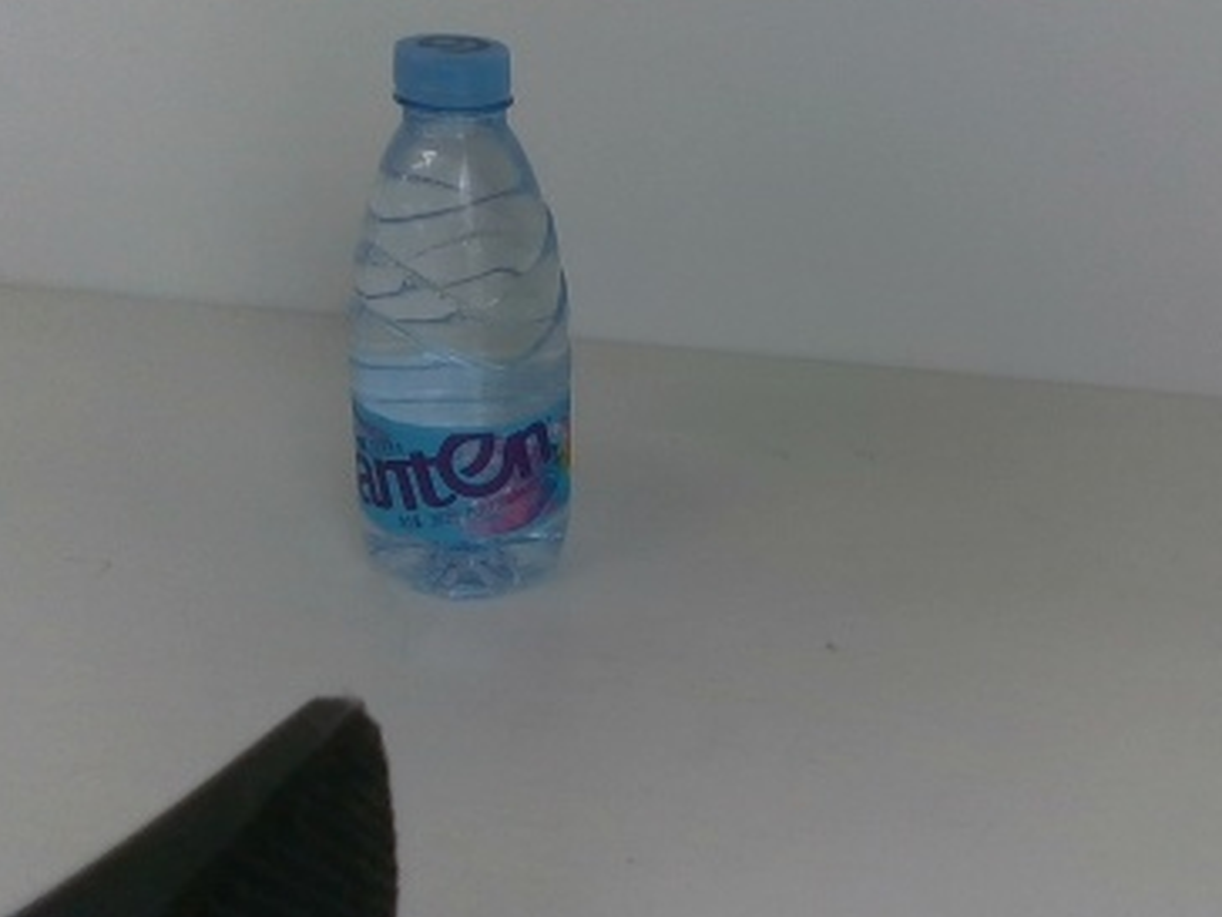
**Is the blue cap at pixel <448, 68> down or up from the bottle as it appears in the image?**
up

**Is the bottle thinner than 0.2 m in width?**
yep

